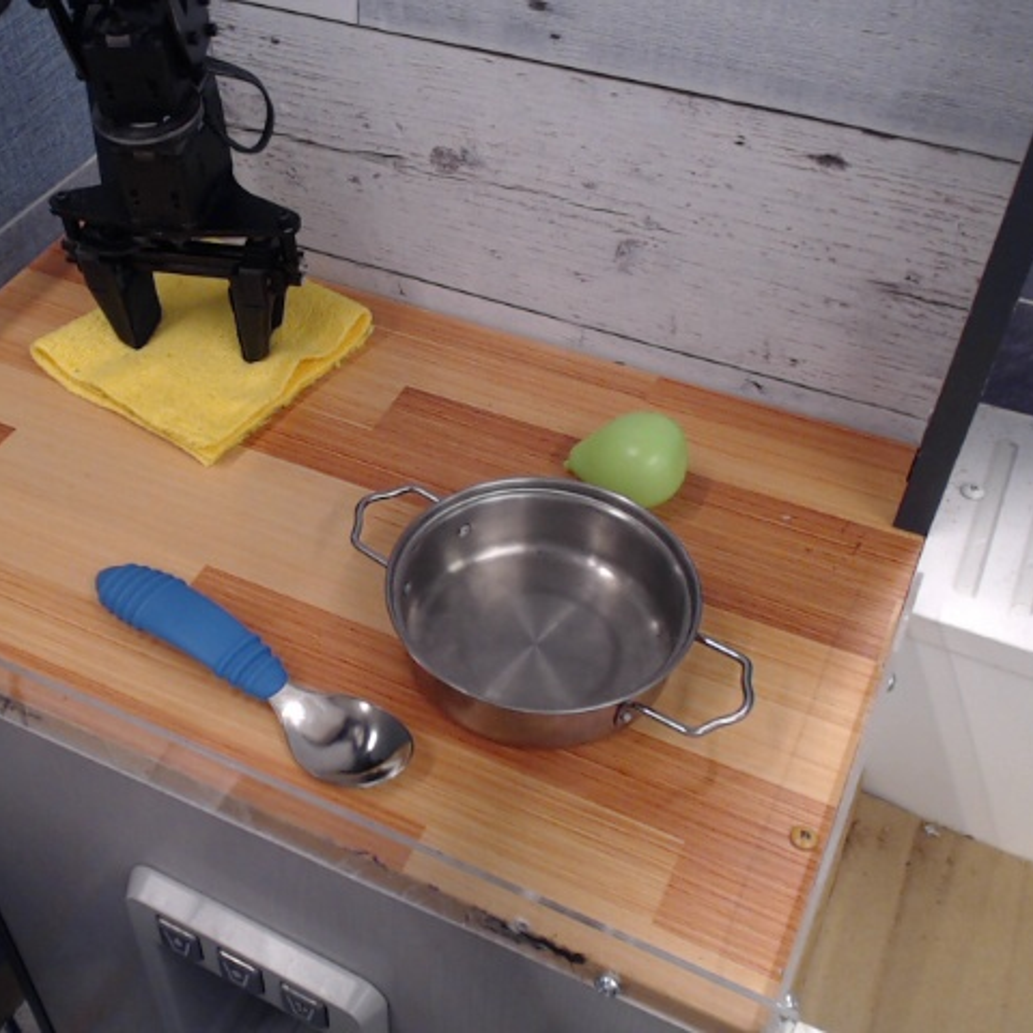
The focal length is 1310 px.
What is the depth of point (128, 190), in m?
0.50
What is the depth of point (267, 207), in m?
0.51
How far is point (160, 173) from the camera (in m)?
0.48
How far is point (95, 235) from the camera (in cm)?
52.7
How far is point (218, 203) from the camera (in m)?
0.51
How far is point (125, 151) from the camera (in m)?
0.47
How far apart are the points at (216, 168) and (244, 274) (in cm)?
4.4
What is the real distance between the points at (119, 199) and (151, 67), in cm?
7.7
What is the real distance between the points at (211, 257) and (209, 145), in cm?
4.3
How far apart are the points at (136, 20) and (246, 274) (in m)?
0.10
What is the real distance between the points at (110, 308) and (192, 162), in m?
0.08
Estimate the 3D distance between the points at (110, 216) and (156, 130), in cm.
5.5
